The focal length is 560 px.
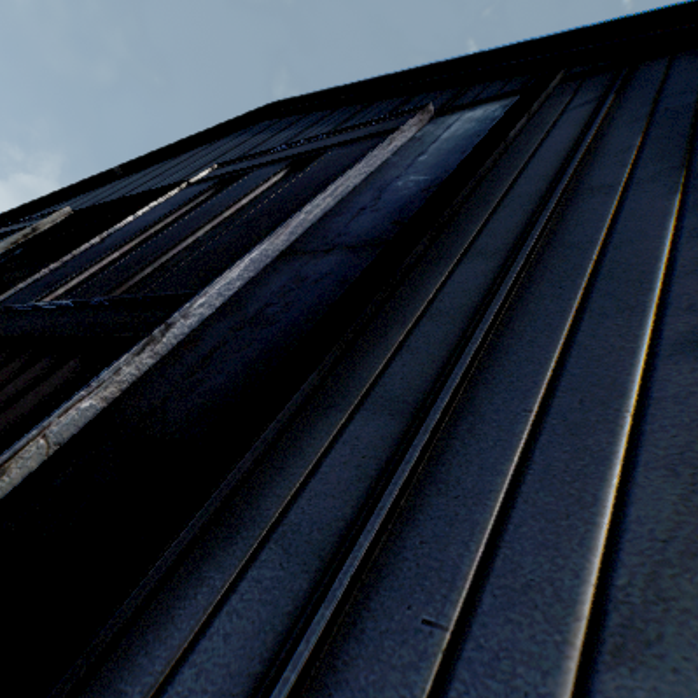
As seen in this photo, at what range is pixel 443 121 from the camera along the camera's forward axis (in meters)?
8.08

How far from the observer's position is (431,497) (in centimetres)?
238

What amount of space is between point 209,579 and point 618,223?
3.34m

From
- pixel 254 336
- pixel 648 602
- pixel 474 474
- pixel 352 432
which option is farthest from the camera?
pixel 254 336

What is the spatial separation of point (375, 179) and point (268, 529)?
5.15m

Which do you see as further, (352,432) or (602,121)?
(602,121)

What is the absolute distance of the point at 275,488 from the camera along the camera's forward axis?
270cm

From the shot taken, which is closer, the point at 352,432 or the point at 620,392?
the point at 620,392

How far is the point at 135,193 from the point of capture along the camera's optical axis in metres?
13.3

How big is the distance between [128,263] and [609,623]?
6.41 metres

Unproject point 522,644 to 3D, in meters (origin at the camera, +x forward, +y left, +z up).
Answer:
(1.79, -0.51, -0.90)

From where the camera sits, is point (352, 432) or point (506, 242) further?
point (506, 242)

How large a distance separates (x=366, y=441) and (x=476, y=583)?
0.94 metres

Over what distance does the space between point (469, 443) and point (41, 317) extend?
5368 mm

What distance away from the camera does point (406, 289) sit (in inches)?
160

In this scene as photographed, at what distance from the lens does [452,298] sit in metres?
3.75

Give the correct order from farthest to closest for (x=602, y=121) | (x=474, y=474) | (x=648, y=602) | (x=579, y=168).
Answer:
1. (x=602, y=121)
2. (x=579, y=168)
3. (x=474, y=474)
4. (x=648, y=602)

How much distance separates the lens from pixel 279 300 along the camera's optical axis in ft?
15.1

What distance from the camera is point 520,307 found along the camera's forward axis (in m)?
3.40

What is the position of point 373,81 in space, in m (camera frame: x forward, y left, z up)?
(12.35, -0.49, 5.87)

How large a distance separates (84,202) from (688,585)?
17.1 meters

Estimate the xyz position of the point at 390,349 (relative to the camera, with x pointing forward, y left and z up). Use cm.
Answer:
(345, -24, 0)

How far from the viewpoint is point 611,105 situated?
6.12 metres
